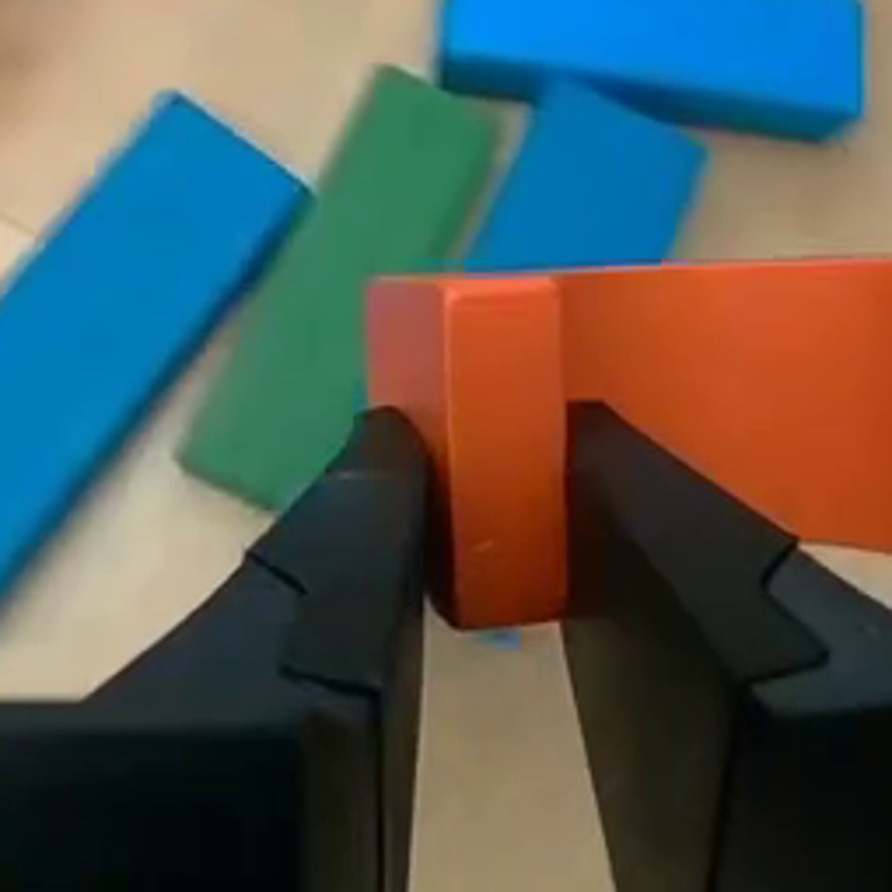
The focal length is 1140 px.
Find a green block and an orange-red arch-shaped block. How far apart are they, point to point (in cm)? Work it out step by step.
Green block: pixel (411, 162), depth: about 19.1 cm
Orange-red arch-shaped block: pixel (848, 383), depth: about 10.5 cm
Offset across the image: about 4.7 cm
Depth offset = 19.1 - 10.5 = 8.6 cm
Total distance = sqrt(offset across the image^2 + depth offset^2) = sqrt(4.7^2 + 8.6^2) = 9.8 cm
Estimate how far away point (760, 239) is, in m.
0.207
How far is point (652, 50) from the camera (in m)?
0.202
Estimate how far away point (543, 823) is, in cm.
17.7
